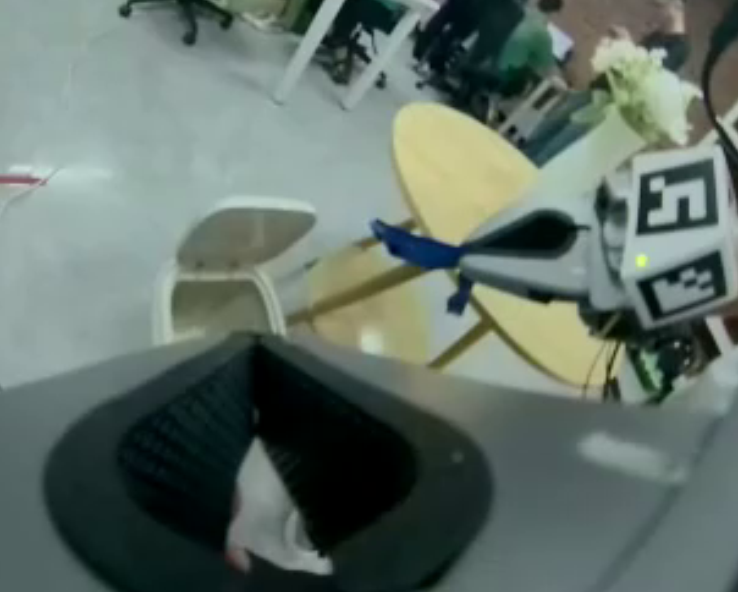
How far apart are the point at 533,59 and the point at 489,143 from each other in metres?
2.431

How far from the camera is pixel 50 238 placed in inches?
28.90

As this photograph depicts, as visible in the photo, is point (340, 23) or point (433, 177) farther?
point (340, 23)

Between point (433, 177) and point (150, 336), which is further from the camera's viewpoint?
point (150, 336)

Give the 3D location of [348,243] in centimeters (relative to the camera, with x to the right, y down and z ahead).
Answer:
(-7.6, -20.0, 146.3)

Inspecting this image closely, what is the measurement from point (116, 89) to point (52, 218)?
2.111 ft

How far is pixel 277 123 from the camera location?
150.9cm

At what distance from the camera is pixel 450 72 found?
9.231 feet

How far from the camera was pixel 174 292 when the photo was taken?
1.995 feet

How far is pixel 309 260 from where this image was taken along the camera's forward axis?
4.251ft

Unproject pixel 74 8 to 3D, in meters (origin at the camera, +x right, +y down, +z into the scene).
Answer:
(-1.325, -1.247, 0.957)

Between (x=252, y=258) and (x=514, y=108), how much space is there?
324.8 cm

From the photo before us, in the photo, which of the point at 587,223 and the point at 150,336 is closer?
the point at 587,223

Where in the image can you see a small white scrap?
[267,524]

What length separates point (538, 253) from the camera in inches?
11.29

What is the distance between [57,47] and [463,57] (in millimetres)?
2735

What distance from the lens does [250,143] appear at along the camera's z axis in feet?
4.413

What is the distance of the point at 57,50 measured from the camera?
2.814 ft
